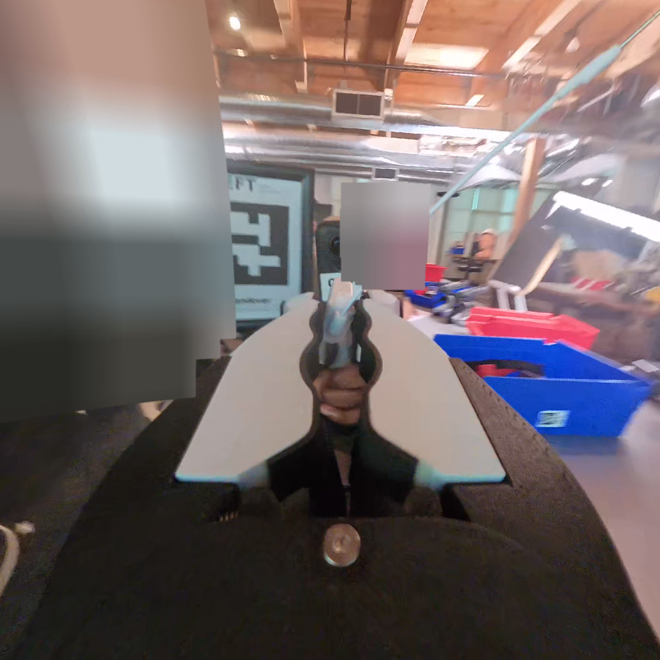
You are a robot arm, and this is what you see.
Of the big blue bin at column 570, row 402 and point column 549, row 290, the one with the larger depth is point column 549, row 290.
The depth of point column 153, row 608 is 0.04 m.
Of point column 468, row 15 and point column 235, row 442, the one farther from the camera is point column 468, row 15.
Point column 264, row 33 appears at a camera distance of 3.75 m.
Between point column 652, row 93 and point column 613, row 229, the lens is nearest to point column 613, row 229.
